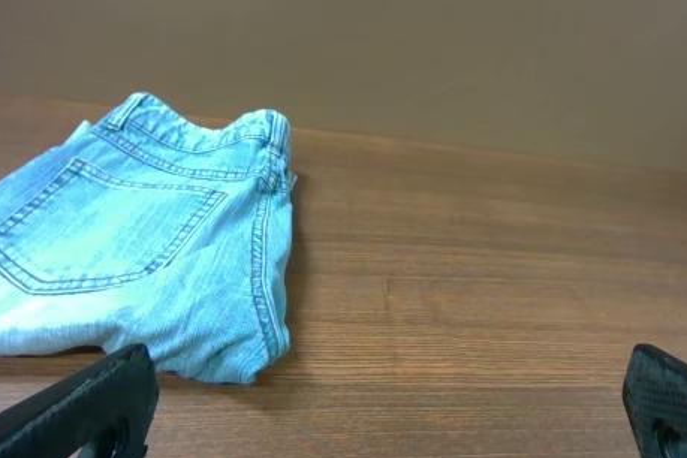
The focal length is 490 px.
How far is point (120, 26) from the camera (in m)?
0.510
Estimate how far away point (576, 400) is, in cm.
31.9
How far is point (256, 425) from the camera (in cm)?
26.3
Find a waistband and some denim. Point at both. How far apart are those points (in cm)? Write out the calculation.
Waistband: pixel (142, 113), depth ~ 42.7 cm
Denim: pixel (118, 249), depth ~ 32.4 cm
Gap in the image plane ~ 11.6 cm
Depth gap = 42.7 - 32.4 = 10.3 cm
Distance = sqrt(gap in the image plane**2 + depth gap**2) = sqrt(11.6**2 + 10.3**2) = 15.5 cm
